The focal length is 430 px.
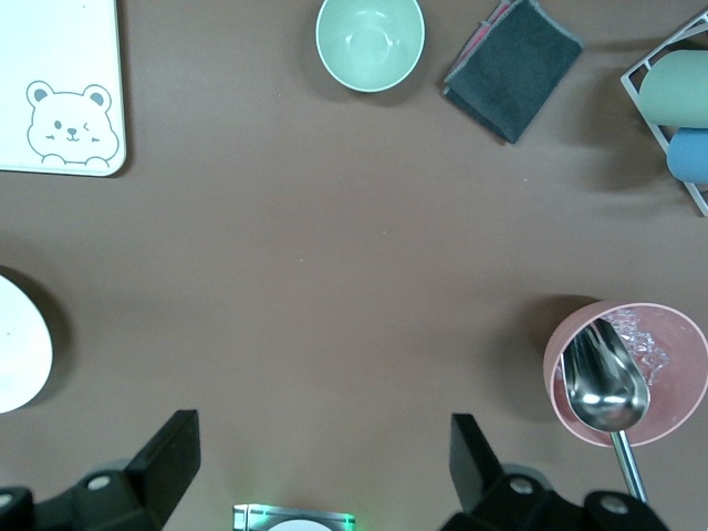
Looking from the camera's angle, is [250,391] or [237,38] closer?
[237,38]

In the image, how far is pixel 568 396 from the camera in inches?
21.63

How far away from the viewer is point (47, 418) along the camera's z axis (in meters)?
0.644

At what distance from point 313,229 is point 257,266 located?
3.67 inches

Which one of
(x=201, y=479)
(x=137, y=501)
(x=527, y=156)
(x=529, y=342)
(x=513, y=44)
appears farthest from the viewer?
(x=201, y=479)

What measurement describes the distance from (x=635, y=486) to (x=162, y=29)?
2.665 feet

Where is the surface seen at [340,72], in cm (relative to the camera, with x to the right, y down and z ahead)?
(-1.9, -22.9, 50.0)

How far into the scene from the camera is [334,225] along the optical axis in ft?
1.874

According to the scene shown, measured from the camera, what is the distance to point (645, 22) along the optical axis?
1.676 ft

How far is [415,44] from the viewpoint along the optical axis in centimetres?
48.2

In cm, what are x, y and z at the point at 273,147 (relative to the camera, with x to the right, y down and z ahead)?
(-10.6, -15.3, 54.7)

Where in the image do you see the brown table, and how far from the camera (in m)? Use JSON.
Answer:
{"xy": [332, 289], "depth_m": 0.593}

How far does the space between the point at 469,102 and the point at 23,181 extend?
1.914 ft

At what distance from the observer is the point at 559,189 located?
559 mm

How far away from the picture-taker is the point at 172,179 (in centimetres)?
55.8

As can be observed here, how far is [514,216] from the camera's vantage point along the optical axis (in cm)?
56.7

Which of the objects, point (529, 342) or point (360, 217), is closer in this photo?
point (360, 217)

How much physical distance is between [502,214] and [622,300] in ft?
0.706
